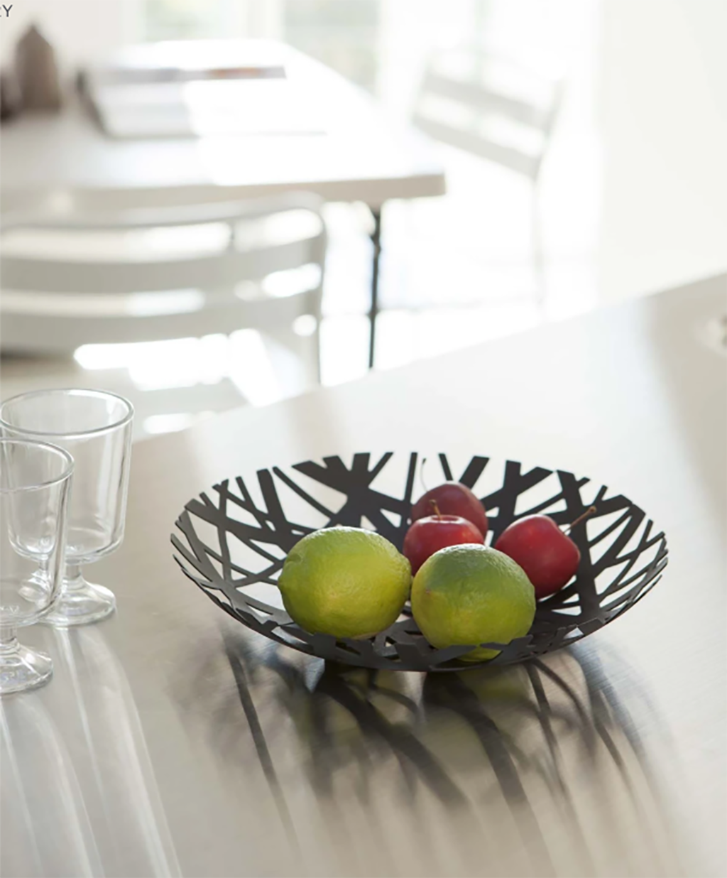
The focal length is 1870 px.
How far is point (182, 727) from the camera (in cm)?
93.7
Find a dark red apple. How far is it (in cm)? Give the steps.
Position in the image: (541, 553)
Edges: (512, 523), (568, 580)
Apparent size = √((568 - 512)² + (580 - 523)²) = 80 px
Real size ≈ 4.3 cm
Distance from the camera = focal length · real size / apparent size = 1870 · 4.3 / 80 = 100.5 cm
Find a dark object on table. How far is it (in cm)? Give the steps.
Position in the image: (364, 491)
Edges: (175, 540), (667, 558)
Apparent size = √((667 - 175)² + (558 - 540)²) = 492 px
Real size ≈ 28.2 cm
Distance from the camera = focal length · real size / apparent size = 1870 · 28.2 / 492 = 107.2 cm
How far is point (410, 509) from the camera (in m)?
1.104
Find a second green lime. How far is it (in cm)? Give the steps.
Position in the image: (472, 599)
Edges: (412, 591), (534, 607)
Apparent size = √((534 - 412)² + (607 - 591)²) = 123 px
Real size ≈ 6.3 cm
Distance from the camera = focal length · real size / apparent size = 1870 · 6.3 / 123 = 95.8 cm
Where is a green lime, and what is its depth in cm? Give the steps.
Position in the image: (344, 582)
Edges: (277, 582), (411, 582)
Apparent size = 411 - 277 = 134 px
Real size ≈ 6.9 cm
Distance from the camera = focal length · real size / apparent size = 1870 · 6.9 / 134 = 96.3 cm
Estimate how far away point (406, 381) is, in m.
1.386
